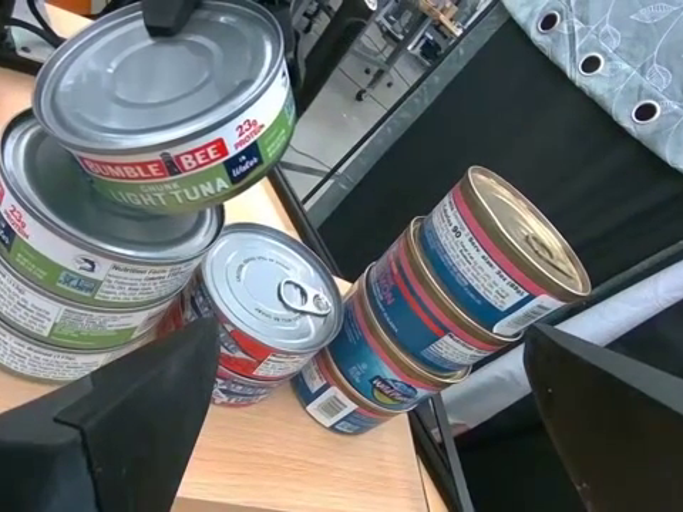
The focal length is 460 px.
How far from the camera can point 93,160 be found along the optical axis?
132 millimetres

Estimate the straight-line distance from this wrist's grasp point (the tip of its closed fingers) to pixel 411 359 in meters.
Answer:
0.144

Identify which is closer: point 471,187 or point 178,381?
point 178,381

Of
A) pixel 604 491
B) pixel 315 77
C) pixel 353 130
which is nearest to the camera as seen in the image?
pixel 604 491

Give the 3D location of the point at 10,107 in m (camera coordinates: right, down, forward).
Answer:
(-0.353, -0.159, 0.480)

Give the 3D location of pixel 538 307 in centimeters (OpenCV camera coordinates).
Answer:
(9.2, 2.4, 21.7)

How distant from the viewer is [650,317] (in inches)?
42.28

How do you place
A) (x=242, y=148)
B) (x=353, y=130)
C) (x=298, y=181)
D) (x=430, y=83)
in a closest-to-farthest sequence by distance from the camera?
(x=242, y=148) < (x=430, y=83) < (x=298, y=181) < (x=353, y=130)

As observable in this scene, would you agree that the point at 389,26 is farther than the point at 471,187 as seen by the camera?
Yes

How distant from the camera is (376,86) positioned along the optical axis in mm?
4051

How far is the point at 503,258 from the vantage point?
0.207 meters

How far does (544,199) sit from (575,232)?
0.120 meters

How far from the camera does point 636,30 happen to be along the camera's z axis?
105.3cm

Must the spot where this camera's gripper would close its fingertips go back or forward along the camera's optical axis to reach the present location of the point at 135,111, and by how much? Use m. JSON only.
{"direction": "forward", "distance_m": 0.027}

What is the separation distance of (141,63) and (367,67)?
4.197 meters

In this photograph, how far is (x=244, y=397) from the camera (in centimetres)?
24.6

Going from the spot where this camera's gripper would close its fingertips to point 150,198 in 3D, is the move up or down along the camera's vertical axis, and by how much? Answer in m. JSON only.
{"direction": "up", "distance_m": 0.037}

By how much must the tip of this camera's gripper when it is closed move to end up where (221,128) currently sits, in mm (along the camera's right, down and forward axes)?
(-43, -56, 22)

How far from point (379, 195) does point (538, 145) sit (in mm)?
523

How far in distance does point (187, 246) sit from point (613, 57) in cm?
123.2

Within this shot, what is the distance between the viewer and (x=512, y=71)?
4.132 feet

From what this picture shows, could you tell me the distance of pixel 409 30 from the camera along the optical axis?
377.9 centimetres

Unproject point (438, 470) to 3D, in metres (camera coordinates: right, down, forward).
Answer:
(0.070, 0.153, 0.328)

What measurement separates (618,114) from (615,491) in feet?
4.085

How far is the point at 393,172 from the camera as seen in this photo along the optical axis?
1530mm

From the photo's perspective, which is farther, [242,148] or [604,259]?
[604,259]

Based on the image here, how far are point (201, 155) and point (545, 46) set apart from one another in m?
1.263
